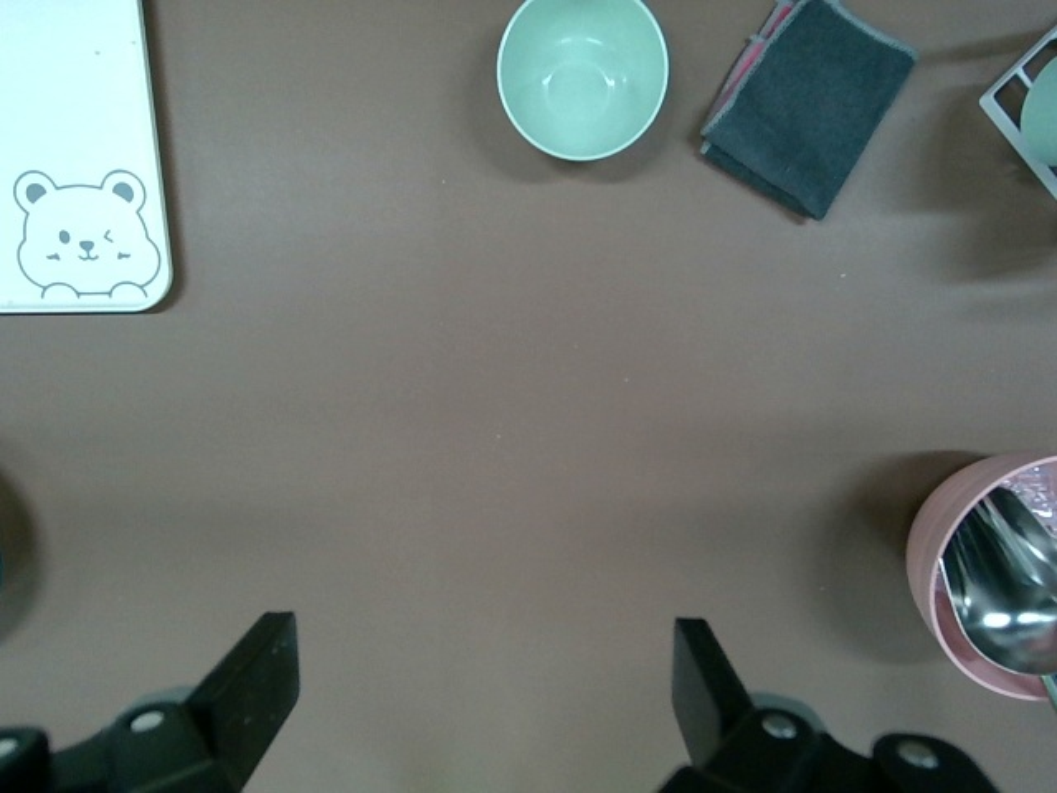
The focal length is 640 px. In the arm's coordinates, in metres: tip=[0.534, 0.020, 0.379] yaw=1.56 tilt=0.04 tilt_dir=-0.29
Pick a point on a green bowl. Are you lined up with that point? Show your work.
Green bowl: pixel (582, 70)
Going straight down, the gripper lands at: (520, 400)
Gap right in the picture ≈ 0.051 m
Gap up in the picture ≈ 0.254 m
Picture right, in the arm's axes = (cos(yaw), sin(yaw)) = (cos(1.56), sin(1.56)) = (0.011, 1.000)
Picture up, in the arm's axes = (-sin(yaw), cos(yaw)) = (-1.000, 0.011)
Move = gap right × picture right + gap up × picture up = 0.051 × (0.011, 1.000) + 0.254 × (-1.000, 0.011) = (-0.253, 0.054) m
Goal = tip + move = (0.534, 0.020) + (-0.253, 0.054) = (0.281, 0.074) m
Distance to move = √((-0.253)² + 0.054²) = 0.259 m
Lined up (within 0.02 m)? 0.259 ≥ 0.02, so no
